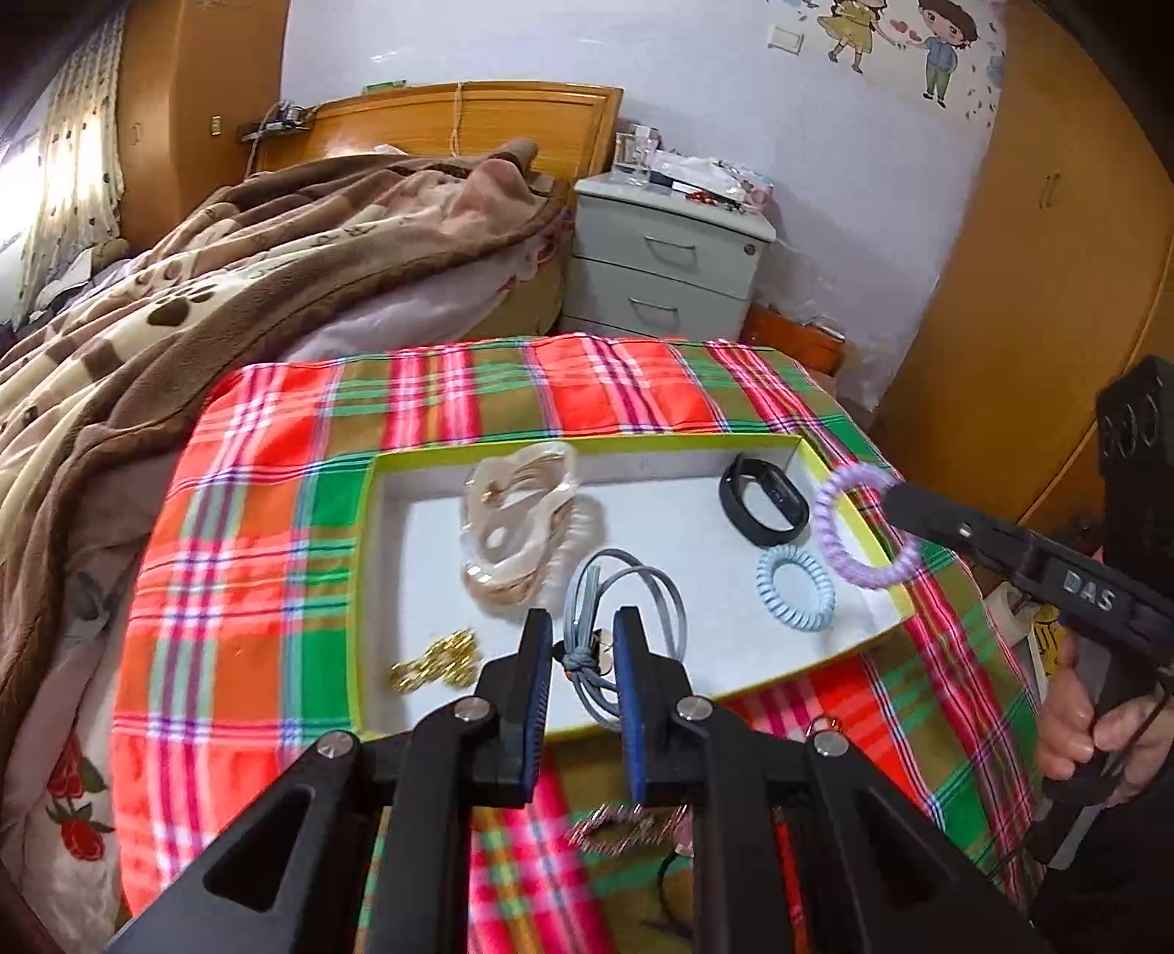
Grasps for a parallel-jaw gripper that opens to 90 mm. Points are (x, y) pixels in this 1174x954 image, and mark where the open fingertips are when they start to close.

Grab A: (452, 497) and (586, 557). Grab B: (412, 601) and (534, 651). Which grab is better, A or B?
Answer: A

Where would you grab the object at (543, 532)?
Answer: [[459, 503], [577, 550]]

